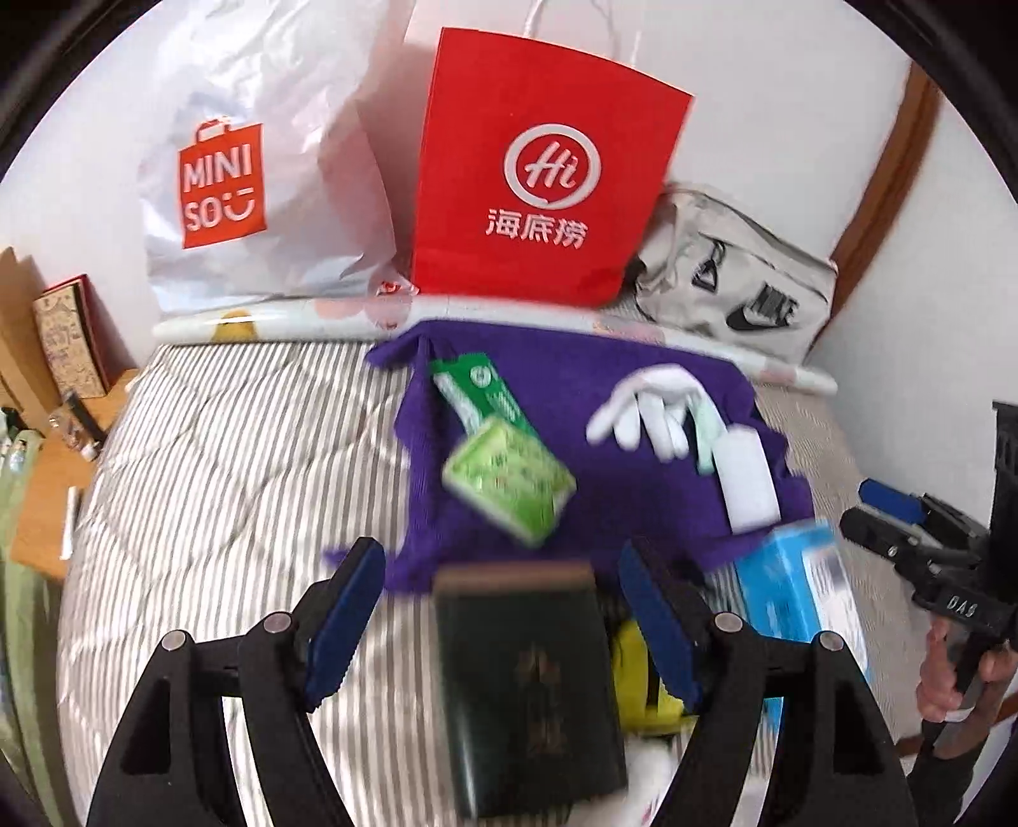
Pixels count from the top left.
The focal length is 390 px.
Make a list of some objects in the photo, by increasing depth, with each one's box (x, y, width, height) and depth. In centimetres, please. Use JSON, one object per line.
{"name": "yellow black object", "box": [612, 620, 72, 115], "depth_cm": 17.7}
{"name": "blue box", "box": [735, 520, 133, 208], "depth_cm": 19.9}
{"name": "green snack packet", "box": [442, 415, 134, 133], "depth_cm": 23.1}
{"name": "rolled wrapping paper", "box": [713, 425, 68, 109], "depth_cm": 26.2}
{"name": "red paper bag", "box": [412, 28, 280, 278], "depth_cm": 27.6}
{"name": "white glove", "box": [586, 365, 141, 110], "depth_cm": 29.7}
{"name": "green snack packet", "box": [430, 353, 108, 84], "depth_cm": 29.7}
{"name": "rolled wrapping paper", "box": [153, 291, 684, 104], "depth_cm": 30.0}
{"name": "purple cloth", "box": [366, 321, 448, 271], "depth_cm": 33.1}
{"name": "beige nike bag", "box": [636, 184, 201, 180], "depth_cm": 36.4}

